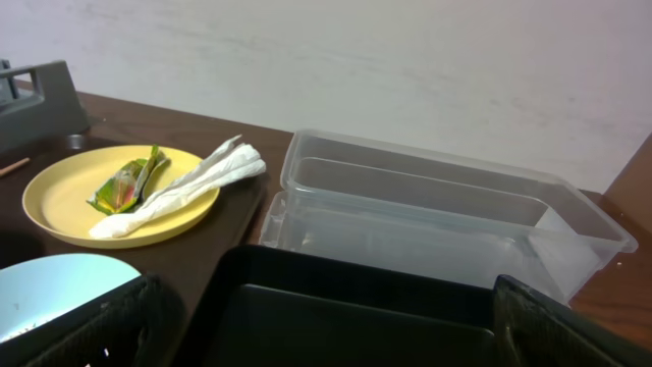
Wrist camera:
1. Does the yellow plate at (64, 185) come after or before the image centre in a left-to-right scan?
before
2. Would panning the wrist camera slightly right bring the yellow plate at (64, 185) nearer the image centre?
no
